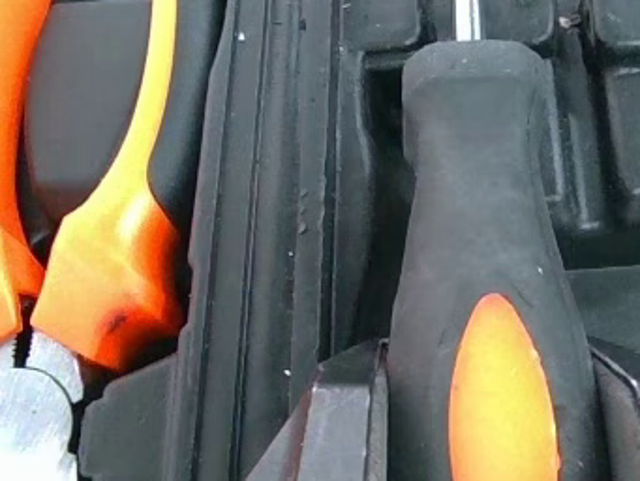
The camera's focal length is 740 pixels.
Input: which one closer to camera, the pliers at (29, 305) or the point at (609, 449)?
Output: The point at (609, 449)
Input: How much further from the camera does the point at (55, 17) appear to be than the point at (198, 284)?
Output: 4.6 cm
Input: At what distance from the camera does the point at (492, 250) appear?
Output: 8.2 cm
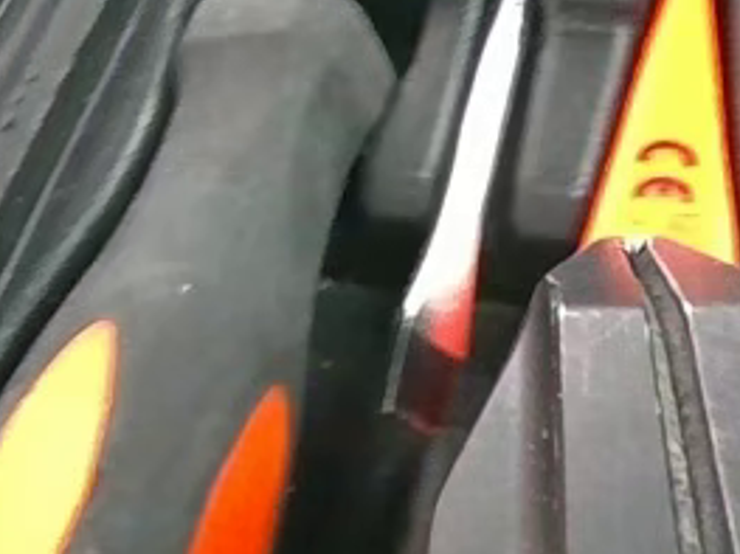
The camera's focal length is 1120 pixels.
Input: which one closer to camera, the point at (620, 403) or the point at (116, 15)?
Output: The point at (620, 403)
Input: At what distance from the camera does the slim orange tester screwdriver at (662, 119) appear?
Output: 10.9 cm
